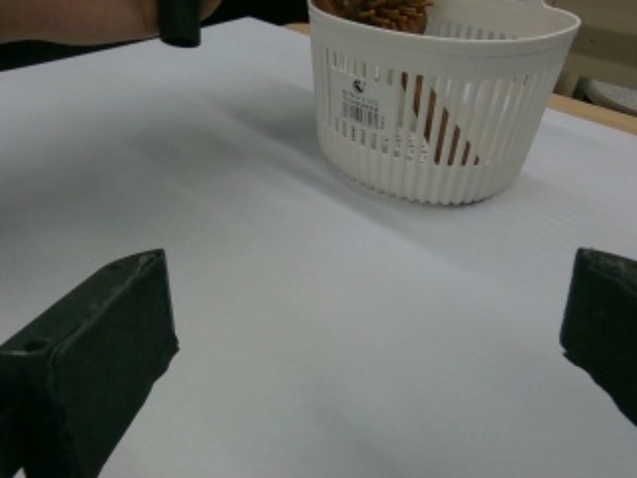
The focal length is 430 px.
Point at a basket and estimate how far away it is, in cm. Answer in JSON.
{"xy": [440, 102], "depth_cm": 22.7}
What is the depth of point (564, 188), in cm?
29.4
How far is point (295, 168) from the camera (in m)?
0.309
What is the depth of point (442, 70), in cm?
21.5
